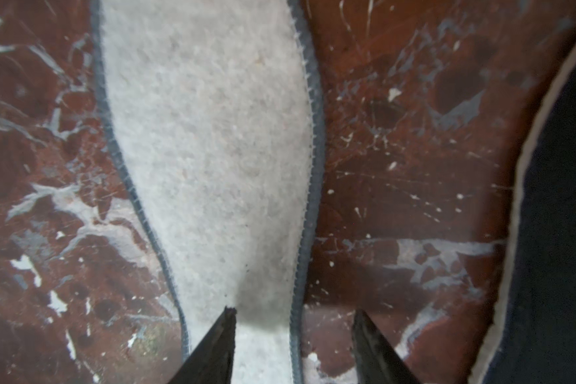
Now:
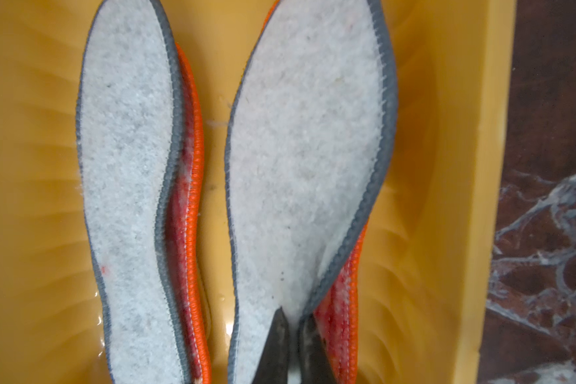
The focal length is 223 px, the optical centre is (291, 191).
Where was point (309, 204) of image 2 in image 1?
moved
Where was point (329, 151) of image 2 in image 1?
moved
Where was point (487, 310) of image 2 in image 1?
out of view
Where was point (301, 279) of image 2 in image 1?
moved
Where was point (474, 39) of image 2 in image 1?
out of view
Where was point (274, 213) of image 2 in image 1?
moved
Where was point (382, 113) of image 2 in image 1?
moved
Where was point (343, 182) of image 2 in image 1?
moved
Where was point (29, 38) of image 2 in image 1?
out of view
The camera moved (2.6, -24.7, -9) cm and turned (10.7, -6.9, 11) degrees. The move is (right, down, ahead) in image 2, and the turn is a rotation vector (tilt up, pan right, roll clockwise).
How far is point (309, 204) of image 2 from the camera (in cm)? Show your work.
In image 1: it moved, so can't triangulate
Estimated depth ~ 8.6 cm
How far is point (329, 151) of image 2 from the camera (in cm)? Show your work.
In image 1: it moved, so can't triangulate
Estimated depth ~ 8.3 cm
